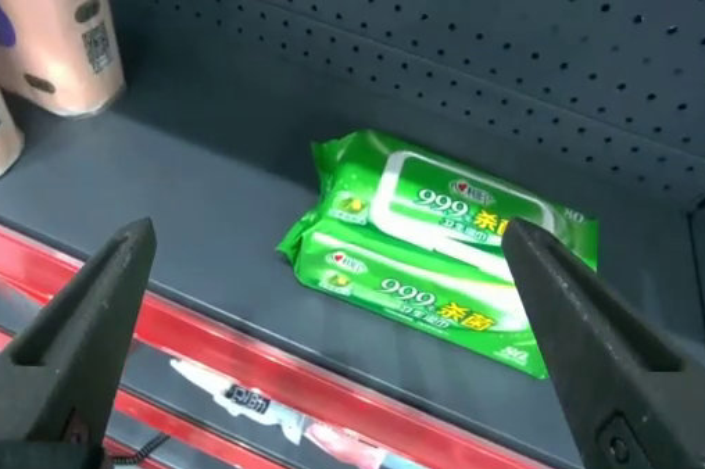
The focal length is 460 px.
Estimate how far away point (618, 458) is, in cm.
7.8
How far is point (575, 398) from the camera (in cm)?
9.2
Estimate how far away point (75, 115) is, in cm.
39.3
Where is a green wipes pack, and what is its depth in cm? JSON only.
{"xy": [393, 247], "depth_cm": 27.5}
